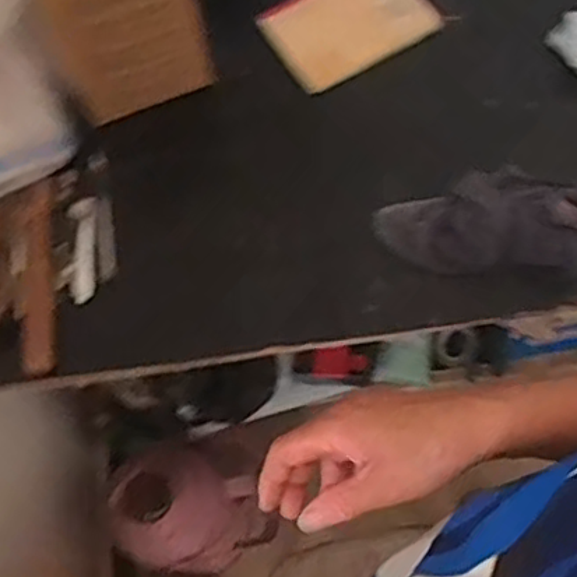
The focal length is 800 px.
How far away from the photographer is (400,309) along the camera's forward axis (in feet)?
2.374

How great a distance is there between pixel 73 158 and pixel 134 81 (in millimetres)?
96

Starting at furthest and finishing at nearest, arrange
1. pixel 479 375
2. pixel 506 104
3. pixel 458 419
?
pixel 479 375 > pixel 506 104 > pixel 458 419

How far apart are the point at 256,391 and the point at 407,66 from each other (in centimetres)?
47.5

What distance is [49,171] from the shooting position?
754mm

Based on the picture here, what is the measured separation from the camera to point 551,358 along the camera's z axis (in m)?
1.154

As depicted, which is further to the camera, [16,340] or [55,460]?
[55,460]

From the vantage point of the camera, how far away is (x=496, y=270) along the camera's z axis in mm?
707

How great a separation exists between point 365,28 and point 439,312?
0.323 m

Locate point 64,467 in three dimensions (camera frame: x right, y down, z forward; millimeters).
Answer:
(-343, 275, 1239)

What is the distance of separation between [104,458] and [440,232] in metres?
0.783

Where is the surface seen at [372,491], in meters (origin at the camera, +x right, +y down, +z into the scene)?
(0.045, 0.109, 0.425)

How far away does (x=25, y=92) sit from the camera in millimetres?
716

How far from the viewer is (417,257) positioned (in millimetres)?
721

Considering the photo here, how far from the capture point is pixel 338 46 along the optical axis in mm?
840

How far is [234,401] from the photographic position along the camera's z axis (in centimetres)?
107.8

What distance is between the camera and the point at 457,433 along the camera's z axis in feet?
1.331

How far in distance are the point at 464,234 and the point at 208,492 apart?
619mm

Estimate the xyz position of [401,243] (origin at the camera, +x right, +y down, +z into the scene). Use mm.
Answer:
(103, -41, 722)

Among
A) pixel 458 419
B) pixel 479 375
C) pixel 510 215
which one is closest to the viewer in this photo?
pixel 458 419

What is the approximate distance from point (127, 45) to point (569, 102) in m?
0.419

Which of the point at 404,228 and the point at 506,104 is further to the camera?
the point at 506,104
